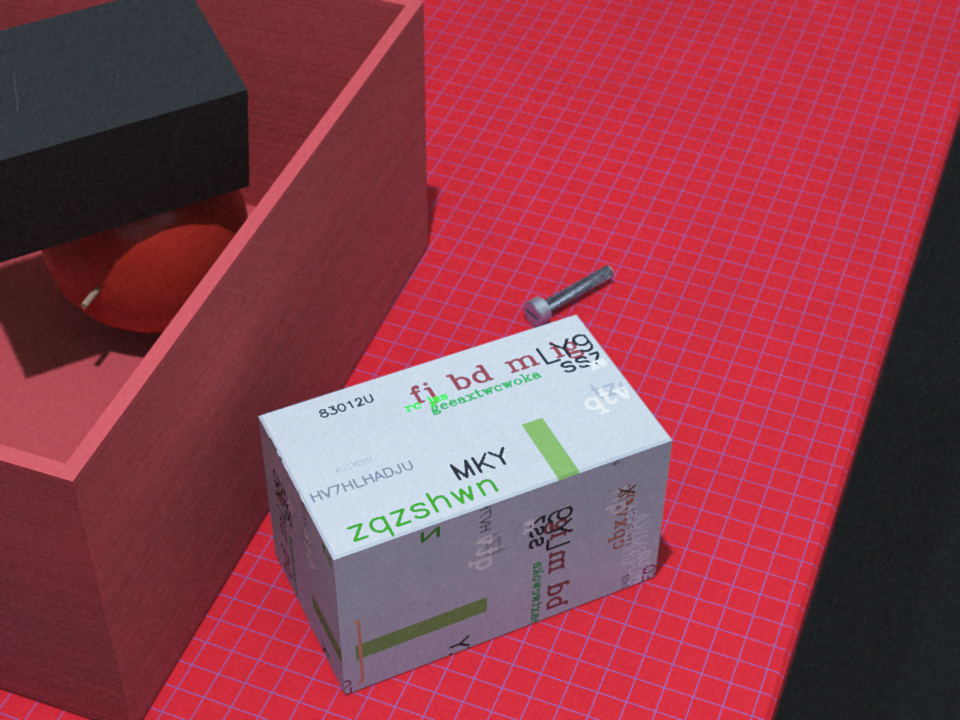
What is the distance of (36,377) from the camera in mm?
638

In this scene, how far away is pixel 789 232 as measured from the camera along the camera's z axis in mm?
713

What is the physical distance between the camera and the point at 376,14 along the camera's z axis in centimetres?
62.4

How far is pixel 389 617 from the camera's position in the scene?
52.0 centimetres

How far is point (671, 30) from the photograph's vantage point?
2.719ft

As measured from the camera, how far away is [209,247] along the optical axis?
2.014 ft

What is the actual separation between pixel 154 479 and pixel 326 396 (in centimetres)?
7.0

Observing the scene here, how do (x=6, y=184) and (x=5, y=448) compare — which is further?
(x=6, y=184)

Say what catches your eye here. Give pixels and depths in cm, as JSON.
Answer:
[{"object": "box", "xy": [464, 498], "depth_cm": 50.6}]

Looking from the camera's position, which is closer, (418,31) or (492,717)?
(492,717)

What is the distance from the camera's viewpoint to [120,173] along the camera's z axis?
0.567m

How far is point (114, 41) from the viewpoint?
572mm

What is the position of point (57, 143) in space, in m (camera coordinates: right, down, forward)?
(-0.140, -0.072, 0.542)

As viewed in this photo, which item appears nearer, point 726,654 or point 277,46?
point 726,654

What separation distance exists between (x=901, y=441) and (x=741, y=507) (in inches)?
50.29

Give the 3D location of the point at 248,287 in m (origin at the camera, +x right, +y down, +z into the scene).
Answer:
(-0.074, -0.023, 0.525)

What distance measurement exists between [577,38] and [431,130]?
0.107 meters

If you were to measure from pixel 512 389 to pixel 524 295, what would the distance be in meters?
0.146
